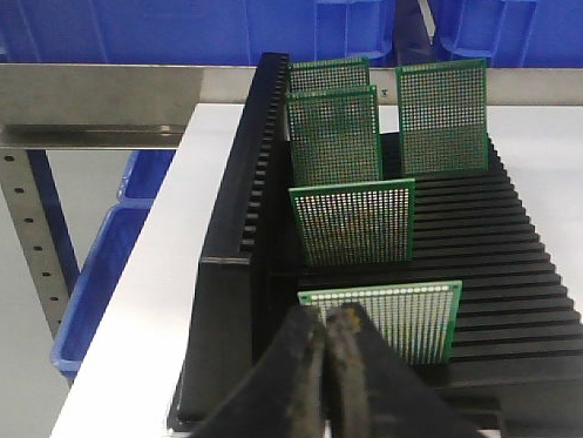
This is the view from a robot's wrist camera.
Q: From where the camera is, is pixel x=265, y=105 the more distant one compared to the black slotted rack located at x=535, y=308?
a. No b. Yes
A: b
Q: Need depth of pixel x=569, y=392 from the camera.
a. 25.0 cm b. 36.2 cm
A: a
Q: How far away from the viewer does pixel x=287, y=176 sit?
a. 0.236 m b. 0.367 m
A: b
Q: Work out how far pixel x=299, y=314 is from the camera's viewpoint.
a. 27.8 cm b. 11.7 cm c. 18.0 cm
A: b
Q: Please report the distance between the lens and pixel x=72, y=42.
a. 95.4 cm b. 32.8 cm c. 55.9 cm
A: c
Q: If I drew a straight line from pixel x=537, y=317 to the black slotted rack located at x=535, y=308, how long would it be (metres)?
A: 0.007 m
